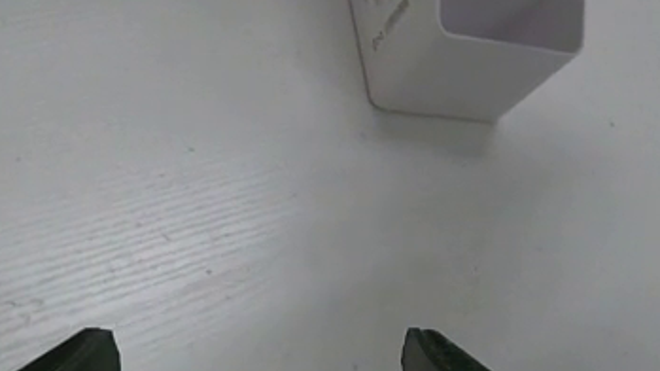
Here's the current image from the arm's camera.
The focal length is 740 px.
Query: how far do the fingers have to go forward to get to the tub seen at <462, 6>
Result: 28.3 cm along the approach axis.
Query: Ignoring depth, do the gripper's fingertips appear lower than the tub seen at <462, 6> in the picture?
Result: Yes.
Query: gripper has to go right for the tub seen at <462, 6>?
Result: Yes.
